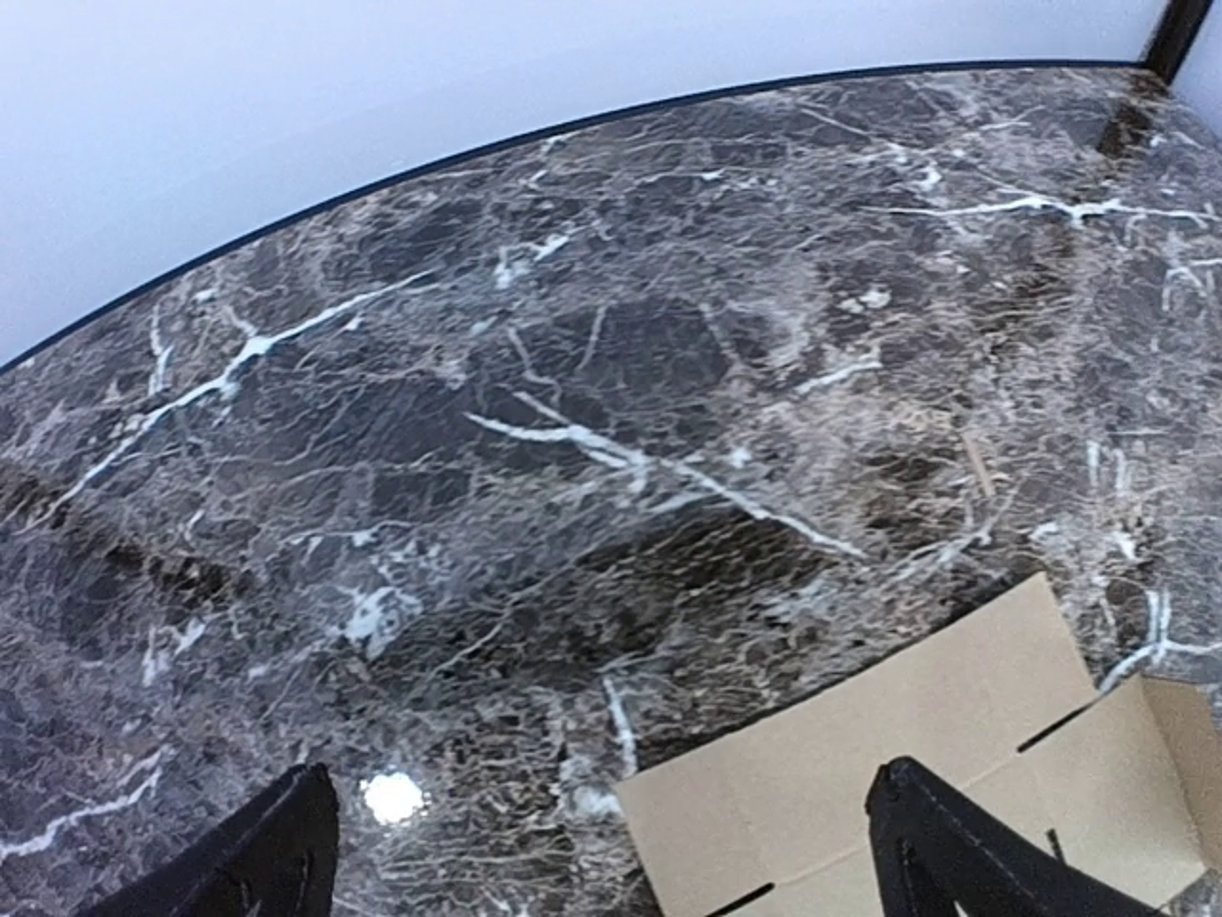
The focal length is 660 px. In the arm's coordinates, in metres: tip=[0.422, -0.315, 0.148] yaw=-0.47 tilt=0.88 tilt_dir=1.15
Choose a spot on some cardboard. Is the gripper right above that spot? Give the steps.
Cardboard: at (757, 810)
Where the gripper would land: (632, 783)
Error right in the picture ≈ 0.044 m
Error up in the picture ≈ -0.012 m
Picture right, in the arm's axes = (cos(yaw), sin(yaw)) = (cos(-0.47), sin(-0.47)) = (0.892, -0.453)
Picture up, in the arm's axes = (-sin(yaw), cos(yaw)) = (0.453, 0.892)
Move = error right × picture right + error up × picture up = 0.044 × (0.892, -0.453) + (-0.012) × (0.453, 0.892) = (0.034, -0.031) m
Target = tip + move = (0.422, -0.315) + (0.034, -0.031) = (0.456, -0.346) m
Distance to move = √(0.034² + (-0.031)²) = 0.046 m
Lined up (within 0.02 m)? 0.046 ≥ 0.02, so no
